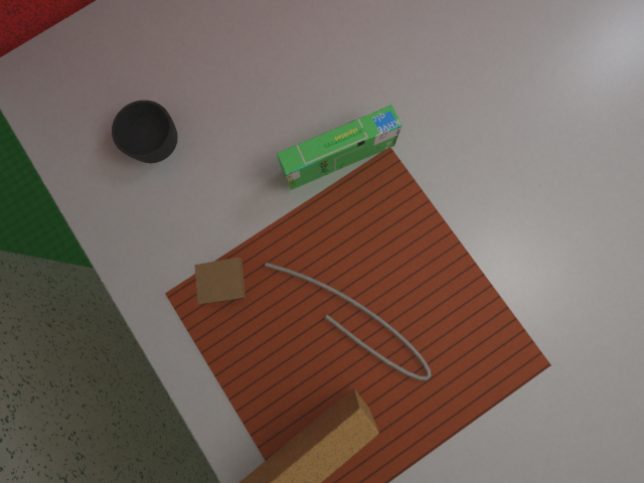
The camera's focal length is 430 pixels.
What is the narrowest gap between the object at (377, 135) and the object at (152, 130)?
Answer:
Around 127 millimeters
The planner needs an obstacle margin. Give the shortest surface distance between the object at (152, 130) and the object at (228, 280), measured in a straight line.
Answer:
Around 129 millimeters
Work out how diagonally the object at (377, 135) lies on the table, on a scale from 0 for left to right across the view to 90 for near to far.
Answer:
Around 24°
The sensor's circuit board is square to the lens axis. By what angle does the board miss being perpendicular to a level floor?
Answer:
Around 80°
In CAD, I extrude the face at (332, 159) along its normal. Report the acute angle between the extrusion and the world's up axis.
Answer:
Around 89°
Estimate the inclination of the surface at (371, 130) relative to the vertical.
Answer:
Around 89°
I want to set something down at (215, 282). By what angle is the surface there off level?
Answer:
Around 18°
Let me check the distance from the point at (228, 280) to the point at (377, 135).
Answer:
Around 221 millimeters
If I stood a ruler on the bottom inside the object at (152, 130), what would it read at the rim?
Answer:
Around 24 millimeters
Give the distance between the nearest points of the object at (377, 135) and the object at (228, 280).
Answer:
Around 96 millimeters
